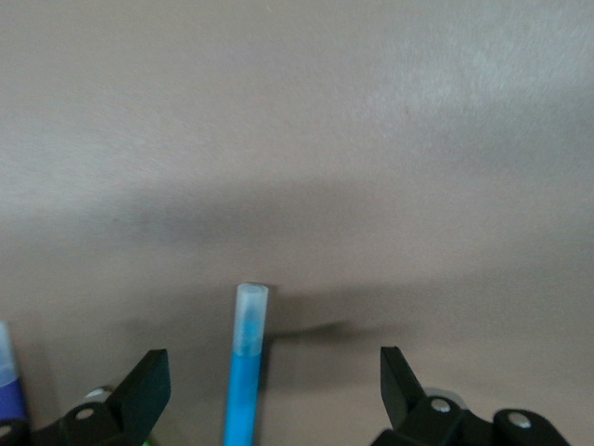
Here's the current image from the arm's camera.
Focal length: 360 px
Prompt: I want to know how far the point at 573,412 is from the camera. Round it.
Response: 18cm

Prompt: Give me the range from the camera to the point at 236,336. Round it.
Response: 19cm

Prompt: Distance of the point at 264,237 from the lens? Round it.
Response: 18cm

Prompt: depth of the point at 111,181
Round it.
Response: 18cm

